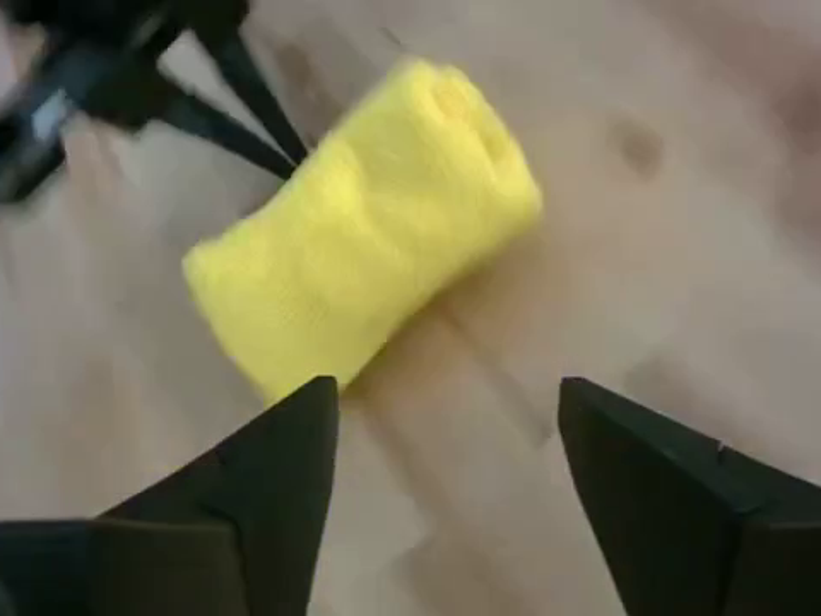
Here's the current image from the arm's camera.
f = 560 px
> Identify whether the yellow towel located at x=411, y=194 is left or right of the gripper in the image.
left
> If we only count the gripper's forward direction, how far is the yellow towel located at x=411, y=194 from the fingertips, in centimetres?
6.7cm
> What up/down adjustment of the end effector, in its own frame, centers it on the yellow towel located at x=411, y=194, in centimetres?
up by 2.9cm
